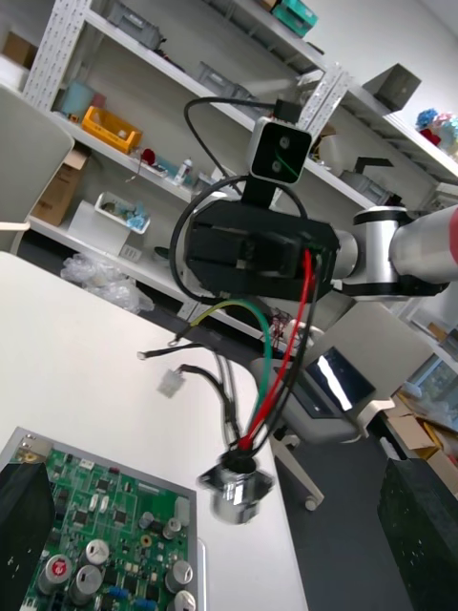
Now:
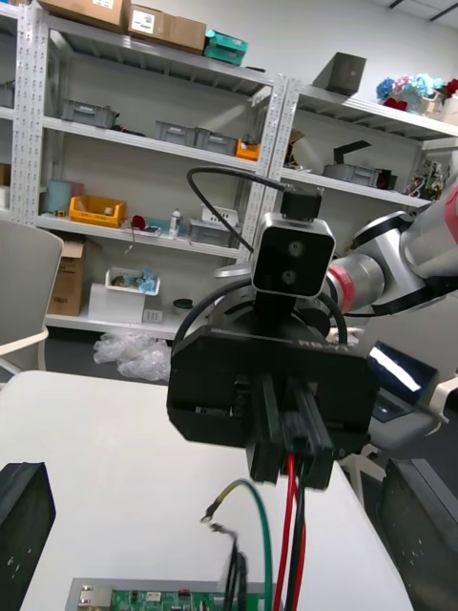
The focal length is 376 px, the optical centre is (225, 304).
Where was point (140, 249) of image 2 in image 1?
[141, 184]
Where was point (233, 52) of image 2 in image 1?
[300, 22]
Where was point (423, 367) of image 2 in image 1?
[364, 382]
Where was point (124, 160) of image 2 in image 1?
[155, 89]
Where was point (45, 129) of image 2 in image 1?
[86, 23]
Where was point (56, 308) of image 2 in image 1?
[38, 212]
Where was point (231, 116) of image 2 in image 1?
[274, 87]
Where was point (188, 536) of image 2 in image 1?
[117, 443]
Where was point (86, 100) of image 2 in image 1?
[138, 11]
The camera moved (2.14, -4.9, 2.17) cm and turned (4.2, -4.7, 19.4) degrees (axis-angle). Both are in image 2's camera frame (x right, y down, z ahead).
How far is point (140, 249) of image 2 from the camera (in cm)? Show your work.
Match in image 1: (141, 184)
Lens distortion: small
With the camera's turn undone = (141, 184) rotated by (-4.2, 4.7, -19.4) degrees = (144, 243)
Shift in y = 243 - 249 = -6 px, too small to triangulate
Depth by eye ~ 280.1 cm
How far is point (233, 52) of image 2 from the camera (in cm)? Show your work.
Match in image 1: (300, 22)
Lens distortion: too large to triangulate
Depth by eye ~ 222.9 cm
